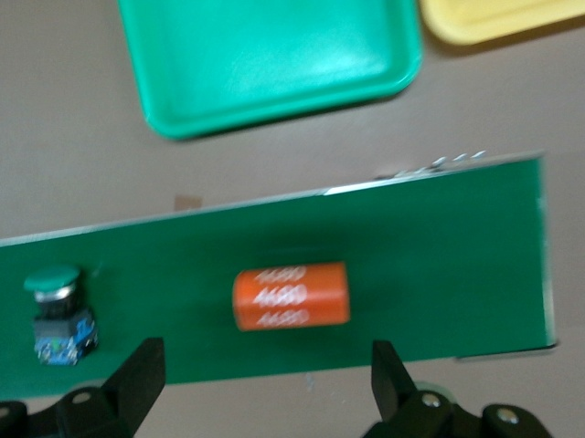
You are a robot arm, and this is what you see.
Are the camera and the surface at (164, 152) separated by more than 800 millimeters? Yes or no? no
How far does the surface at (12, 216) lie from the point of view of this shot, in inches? 15.0 inches
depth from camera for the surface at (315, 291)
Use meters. 0.253 meters
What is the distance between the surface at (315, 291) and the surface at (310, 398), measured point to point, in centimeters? 18.5 centimeters
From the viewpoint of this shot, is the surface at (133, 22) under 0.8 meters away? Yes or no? yes
